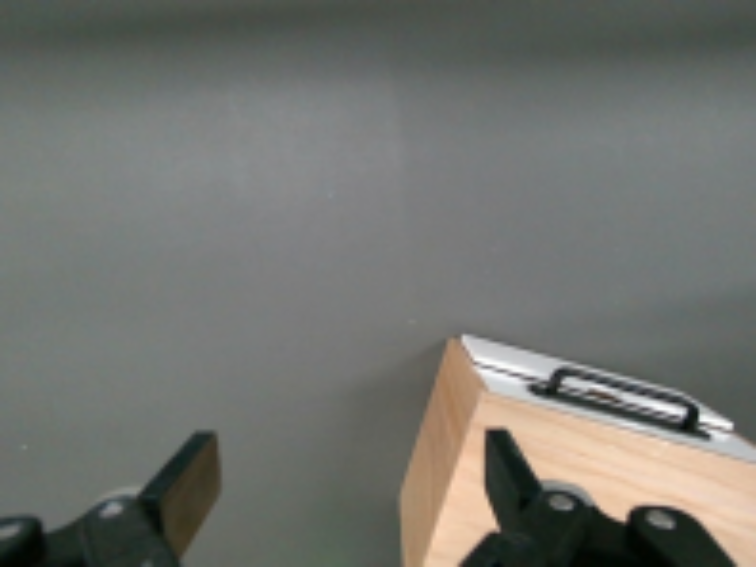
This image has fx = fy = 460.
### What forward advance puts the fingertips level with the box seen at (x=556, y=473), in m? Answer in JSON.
{"estimate_m": 0.265}

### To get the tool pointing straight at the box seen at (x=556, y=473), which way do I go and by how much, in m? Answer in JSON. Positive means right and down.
{"right_m": 0.179, "down_m": 0.140}

